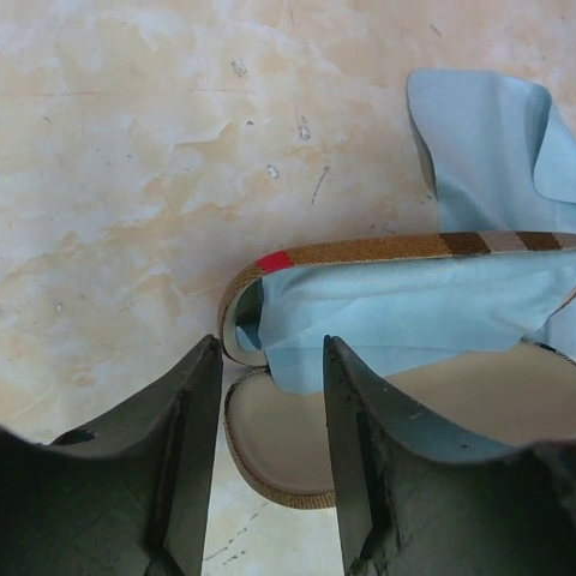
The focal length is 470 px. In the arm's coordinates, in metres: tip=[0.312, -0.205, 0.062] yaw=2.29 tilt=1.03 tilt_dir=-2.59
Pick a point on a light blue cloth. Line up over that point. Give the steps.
Light blue cloth: at (417, 312)
Spot straight below the gripper: (261, 349)
Gap right in the image ≈ 0.066 m
Gap up in the image ≈ 0.015 m
Image right, in the arm's axes = (cos(yaw), sin(yaw)) = (cos(2.29), sin(2.29)) = (-0.659, 0.752)
Image up, in the arm's axes = (-sin(yaw), cos(yaw)) = (-0.752, -0.659)
Move = gap right * image right + gap up * image up = 0.066 * (-0.659, 0.752) + 0.015 * (-0.752, -0.659) = (-0.055, 0.040) m
Goal = tip + move = (0.312, -0.205) + (-0.055, 0.040) = (0.257, -0.165) m
Distance to move = sqrt((-0.055)^2 + 0.040^2) = 0.068 m
Lined up before the move (within 0.02 m)? 0.068 >= 0.02, so no
